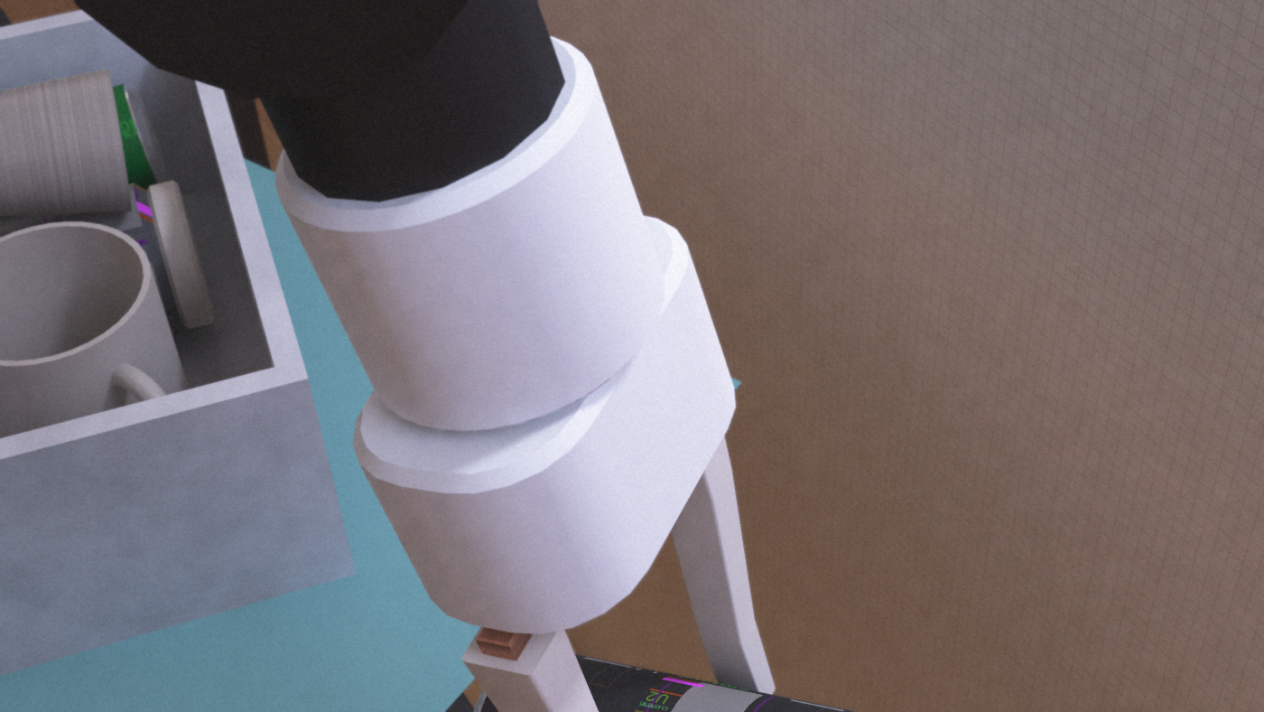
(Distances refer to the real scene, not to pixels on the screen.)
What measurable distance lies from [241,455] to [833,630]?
627 mm

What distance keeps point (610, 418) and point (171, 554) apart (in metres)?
0.408

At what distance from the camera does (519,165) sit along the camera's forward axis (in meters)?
0.343

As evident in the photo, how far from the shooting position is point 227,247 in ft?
3.088

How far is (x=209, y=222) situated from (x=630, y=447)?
0.616 m

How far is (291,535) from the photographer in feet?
2.476

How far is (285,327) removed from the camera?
722 mm

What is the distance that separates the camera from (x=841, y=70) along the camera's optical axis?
0.938 metres

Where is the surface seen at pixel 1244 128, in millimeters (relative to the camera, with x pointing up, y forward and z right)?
(88, 696, 237)

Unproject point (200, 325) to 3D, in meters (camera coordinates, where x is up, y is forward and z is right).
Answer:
(0.015, 0.877, -0.210)

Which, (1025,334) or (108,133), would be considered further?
(1025,334)

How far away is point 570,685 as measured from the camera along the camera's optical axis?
41.7 cm

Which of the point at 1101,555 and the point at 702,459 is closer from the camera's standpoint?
the point at 702,459

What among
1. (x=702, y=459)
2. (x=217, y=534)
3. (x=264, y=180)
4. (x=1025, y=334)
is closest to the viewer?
(x=702, y=459)

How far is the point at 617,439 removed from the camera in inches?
15.15

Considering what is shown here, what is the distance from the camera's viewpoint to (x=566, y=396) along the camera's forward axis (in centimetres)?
37.2

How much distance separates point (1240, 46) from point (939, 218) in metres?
0.249

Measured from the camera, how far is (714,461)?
47.1 cm

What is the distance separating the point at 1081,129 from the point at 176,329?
1.413 feet

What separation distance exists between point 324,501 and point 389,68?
1.494 feet

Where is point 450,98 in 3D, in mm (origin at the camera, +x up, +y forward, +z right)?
(47, 333, -34)

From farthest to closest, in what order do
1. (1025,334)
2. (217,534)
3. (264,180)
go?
(264,180) > (1025,334) > (217,534)
